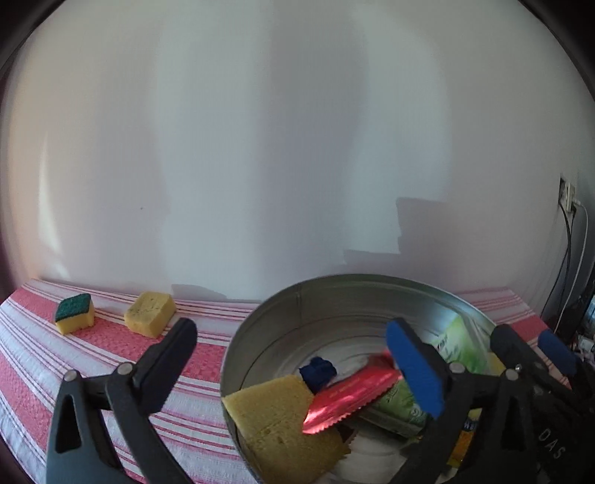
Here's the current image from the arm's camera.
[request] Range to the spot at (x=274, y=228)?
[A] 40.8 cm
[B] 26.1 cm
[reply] [B]
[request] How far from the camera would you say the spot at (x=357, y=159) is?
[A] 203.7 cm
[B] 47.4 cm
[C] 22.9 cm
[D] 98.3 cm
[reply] [C]
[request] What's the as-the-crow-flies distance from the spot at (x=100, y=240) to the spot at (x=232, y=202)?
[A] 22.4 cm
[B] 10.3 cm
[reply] [A]
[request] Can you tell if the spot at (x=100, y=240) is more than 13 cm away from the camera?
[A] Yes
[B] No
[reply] [A]
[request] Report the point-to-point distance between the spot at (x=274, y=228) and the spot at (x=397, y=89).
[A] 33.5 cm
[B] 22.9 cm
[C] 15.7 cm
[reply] [B]
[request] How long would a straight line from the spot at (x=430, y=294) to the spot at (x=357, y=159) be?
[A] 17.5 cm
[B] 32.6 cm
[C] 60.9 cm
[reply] [A]
